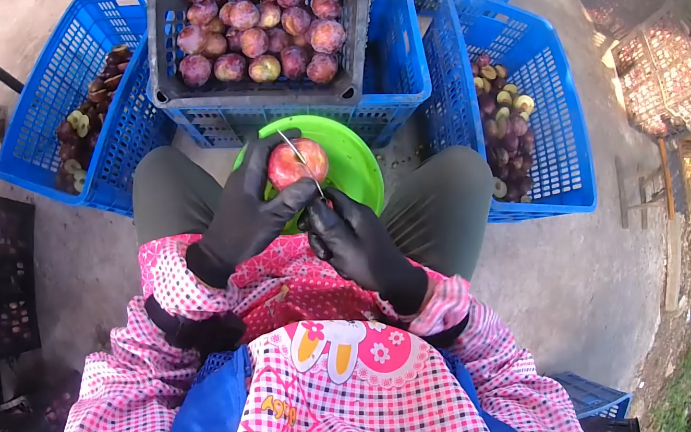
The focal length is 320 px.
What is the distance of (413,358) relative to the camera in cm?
26.7

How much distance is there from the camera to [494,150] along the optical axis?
783 mm

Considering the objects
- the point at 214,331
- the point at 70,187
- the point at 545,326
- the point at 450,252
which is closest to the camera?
the point at 214,331

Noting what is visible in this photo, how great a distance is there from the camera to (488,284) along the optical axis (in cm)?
84.0

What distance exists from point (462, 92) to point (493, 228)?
0.424 metres

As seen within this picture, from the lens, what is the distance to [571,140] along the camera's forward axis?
650 millimetres

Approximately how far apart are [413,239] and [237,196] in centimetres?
26.5

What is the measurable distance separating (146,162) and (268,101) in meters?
0.220

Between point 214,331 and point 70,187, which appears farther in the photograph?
point 70,187

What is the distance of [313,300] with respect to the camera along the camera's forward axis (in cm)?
36.2

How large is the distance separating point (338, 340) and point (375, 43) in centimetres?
81.1

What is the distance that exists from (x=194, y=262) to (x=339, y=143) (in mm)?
402

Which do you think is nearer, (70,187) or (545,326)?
(70,187)

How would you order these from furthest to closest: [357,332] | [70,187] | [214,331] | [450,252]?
[70,187], [450,252], [214,331], [357,332]

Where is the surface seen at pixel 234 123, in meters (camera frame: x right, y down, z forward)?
(-0.236, -0.199, 0.637)

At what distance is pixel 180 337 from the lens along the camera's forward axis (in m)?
0.290

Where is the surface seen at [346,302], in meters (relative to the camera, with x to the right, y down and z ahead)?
(0.002, 0.103, 0.374)

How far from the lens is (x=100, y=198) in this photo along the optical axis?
513mm

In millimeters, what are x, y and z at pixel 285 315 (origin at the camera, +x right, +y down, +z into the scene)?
(-68, 114, 351)

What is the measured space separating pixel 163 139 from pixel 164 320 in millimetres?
613

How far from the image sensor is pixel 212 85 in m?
0.513

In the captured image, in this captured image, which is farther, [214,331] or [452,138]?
[452,138]

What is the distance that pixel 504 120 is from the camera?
2.455 ft
